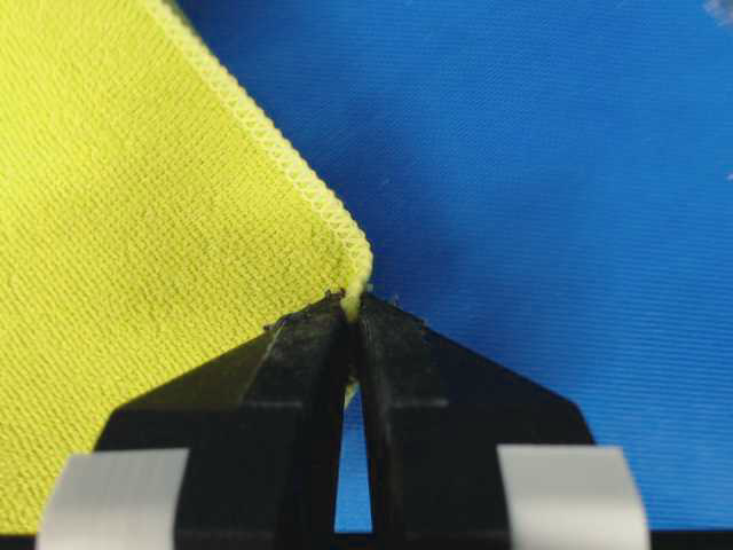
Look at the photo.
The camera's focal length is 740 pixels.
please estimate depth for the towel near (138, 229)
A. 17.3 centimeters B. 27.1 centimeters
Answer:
A
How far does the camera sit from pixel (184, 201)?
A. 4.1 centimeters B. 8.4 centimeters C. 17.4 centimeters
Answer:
C
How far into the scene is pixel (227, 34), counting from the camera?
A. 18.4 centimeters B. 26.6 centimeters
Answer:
A
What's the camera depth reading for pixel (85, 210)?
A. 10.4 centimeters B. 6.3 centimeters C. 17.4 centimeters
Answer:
C
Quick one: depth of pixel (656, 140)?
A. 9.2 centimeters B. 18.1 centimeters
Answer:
B
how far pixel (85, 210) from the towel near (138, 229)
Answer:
1.3 centimeters
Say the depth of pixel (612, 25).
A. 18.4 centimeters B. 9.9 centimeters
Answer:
A
